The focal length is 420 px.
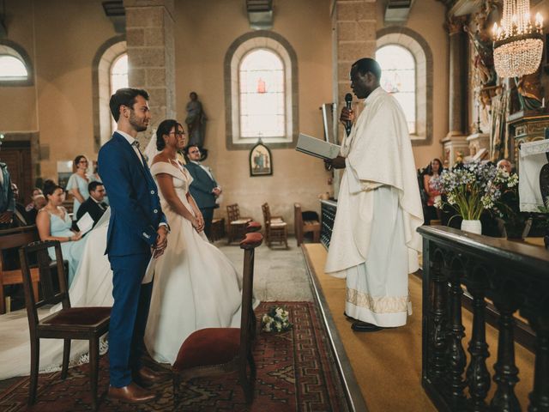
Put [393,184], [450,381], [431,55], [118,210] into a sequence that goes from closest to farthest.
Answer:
[450,381], [118,210], [393,184], [431,55]

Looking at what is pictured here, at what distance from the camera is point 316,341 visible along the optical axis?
10.5 feet

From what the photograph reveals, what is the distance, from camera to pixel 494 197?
145 inches

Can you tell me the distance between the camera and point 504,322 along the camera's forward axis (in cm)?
127

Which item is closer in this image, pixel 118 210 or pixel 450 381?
pixel 450 381

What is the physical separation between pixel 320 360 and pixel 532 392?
1834 mm

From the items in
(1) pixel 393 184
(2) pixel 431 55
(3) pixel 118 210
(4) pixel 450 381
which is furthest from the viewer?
(2) pixel 431 55

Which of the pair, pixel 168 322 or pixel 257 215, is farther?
pixel 257 215

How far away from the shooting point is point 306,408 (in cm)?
221

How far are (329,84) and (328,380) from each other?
907 centimetres

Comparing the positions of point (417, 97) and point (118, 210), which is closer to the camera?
point (118, 210)

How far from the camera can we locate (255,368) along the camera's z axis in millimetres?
2312

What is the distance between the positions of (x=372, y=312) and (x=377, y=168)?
942 millimetres

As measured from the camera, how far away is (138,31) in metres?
6.66

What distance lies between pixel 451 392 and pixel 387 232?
3.97 ft

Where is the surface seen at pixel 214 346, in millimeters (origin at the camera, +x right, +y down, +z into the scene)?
(-294, 691, 2059)

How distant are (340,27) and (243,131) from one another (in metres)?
4.89

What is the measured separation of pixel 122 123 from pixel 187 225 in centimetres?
121

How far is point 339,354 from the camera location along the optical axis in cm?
247

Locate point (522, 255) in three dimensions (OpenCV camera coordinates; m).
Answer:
(0.65, 0.13, 1.10)

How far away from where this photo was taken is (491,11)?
27.4 feet

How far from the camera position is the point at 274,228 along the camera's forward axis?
844cm

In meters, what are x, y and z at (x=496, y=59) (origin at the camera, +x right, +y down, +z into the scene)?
(3.47, -2.29, 6.54)
